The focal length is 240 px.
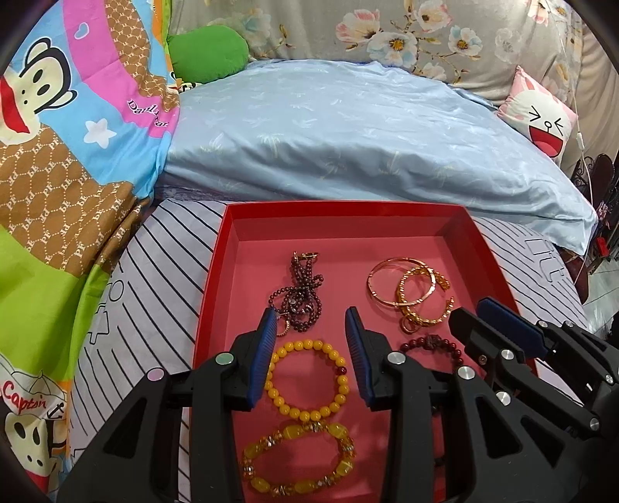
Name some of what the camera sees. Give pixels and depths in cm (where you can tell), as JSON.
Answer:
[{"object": "red tray", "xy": [217, 267], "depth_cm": 16.9}, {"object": "yellow bead bracelet", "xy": [306, 381]}, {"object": "striped cushion", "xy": [155, 271], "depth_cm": 21.0}, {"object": "tangled purple bead necklace", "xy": [300, 300]}]

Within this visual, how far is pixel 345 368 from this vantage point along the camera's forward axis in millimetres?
157

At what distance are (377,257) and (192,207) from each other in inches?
8.93

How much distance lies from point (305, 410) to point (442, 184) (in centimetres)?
35.8

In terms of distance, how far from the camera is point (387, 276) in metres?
0.213

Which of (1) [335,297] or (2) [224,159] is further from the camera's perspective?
(2) [224,159]

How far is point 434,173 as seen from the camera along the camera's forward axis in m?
0.314

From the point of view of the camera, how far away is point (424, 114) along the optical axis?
1.442ft

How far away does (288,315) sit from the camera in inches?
7.29

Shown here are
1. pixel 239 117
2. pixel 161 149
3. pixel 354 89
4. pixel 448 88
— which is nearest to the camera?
pixel 161 149

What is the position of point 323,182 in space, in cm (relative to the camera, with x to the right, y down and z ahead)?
(2.0, -10.2, 34.3)

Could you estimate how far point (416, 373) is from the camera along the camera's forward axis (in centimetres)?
6.6

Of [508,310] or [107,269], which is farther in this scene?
[107,269]

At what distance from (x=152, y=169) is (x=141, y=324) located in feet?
0.775

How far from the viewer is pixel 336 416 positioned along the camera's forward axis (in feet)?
0.452

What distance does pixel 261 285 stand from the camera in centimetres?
20.4

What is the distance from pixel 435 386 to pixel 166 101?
0.621 m

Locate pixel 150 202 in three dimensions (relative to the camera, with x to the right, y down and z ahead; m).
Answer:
(-0.250, -0.077, 0.307)
